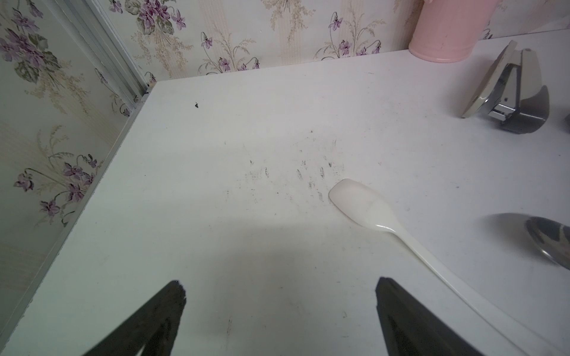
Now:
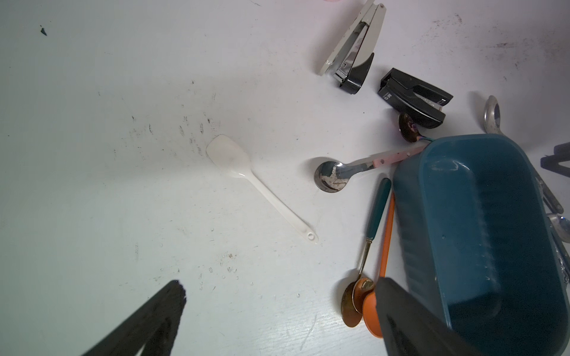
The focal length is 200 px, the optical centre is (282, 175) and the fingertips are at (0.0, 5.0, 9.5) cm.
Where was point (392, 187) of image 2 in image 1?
out of view
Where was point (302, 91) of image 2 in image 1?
[444, 134]
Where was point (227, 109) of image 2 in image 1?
[351, 153]
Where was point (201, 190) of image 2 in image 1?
[324, 246]
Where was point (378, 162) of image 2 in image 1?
out of view
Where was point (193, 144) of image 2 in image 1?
[312, 189]
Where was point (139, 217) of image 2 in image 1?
[240, 275]
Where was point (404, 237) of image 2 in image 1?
out of view
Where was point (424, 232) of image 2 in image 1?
out of view
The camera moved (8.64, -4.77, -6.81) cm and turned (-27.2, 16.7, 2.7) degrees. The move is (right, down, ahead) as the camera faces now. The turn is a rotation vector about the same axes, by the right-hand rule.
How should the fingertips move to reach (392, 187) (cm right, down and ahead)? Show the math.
Match in image 1: out of view, so can't triangulate
Estimated depth ≈ 28.9 cm
Right of the camera ≈ 16.0 cm
Down from the camera ≈ 1.5 cm
From the fingertips = (right, down, depth) - fingertips = (16.0, 1.5, 28.9) - (0.0, 5.0, 9.5) = (16.0, -3.5, 19.4) cm
Between the fingers? no
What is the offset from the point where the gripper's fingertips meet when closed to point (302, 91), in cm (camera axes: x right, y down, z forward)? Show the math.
Match in image 1: (444, 134)
Lens distortion: small
With the camera's turn undone = (444, 134) rotated by (27.2, -16.7, -2.7) degrees = (384, 27)
Shift in x = 384 - 302 = 82 px
Pixels from centre = 384 - 282 = 102 px
Depth = (focal length × move right - pixels from centre × move ahead) / shift = (200 × 8.64 - 102 × (-6.81)) / 82 = (1728 - (-694.62)) / 82 = 2422.62 / 82 = 29.5 cm
Right of the camera ≈ 2.9 cm
Down from the camera ≈ -11.7 cm
From the fingertips = (right, down, depth) - fingertips = (2.9, -11.7, 29.5) - (0.0, 5.0, 9.5) = (2.9, -16.7, 20.0) cm
Between the fingers? no
